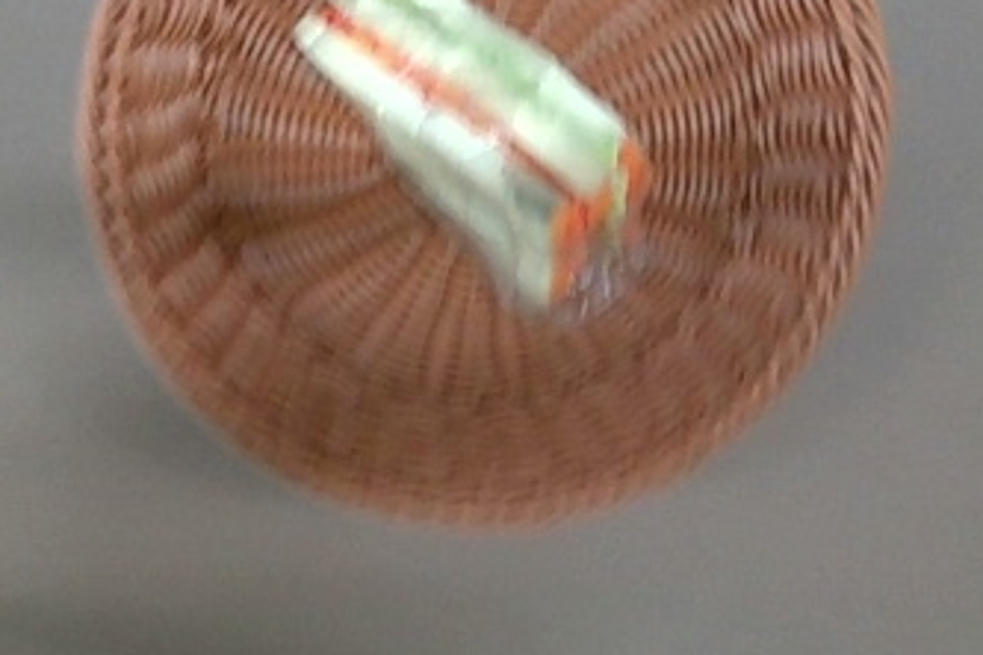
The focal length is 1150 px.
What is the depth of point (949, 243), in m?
0.48
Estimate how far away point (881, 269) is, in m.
0.48
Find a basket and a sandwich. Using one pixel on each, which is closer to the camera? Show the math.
Basket: at (205, 302), depth ≈ 45.4 cm
Sandwich: at (470, 122), depth ≈ 36.6 cm
Comparison: 36.6 < 45.4
Closer to the camera: sandwich
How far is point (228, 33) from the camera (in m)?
0.44
